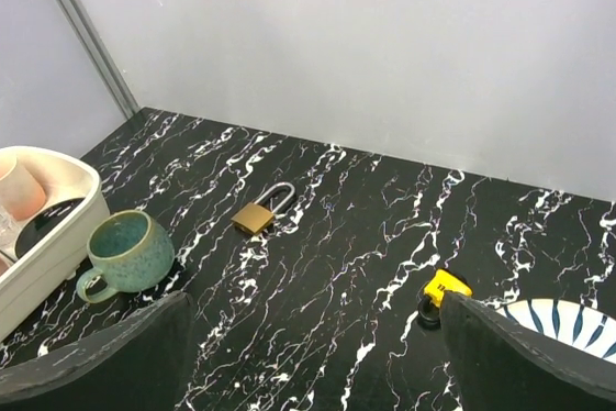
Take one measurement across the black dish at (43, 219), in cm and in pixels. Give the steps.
Real size: about 11.4 cm
Edge pixels: (15, 248), (68, 200)
Size in the image = sqrt((68 - 15)^2 + (248 - 200)^2) = 72 px
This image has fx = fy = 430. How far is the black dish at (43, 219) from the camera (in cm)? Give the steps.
Depth = focal length * real size / size in the image = 430 * 11.4 / 72 = 68.1 cm
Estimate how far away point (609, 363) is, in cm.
8.5
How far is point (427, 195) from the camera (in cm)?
66.2
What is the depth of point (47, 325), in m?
0.611
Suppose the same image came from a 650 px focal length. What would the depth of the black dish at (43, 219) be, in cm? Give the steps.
Depth = focal length * real size / size in the image = 650 * 11.4 / 72 = 102.9 cm
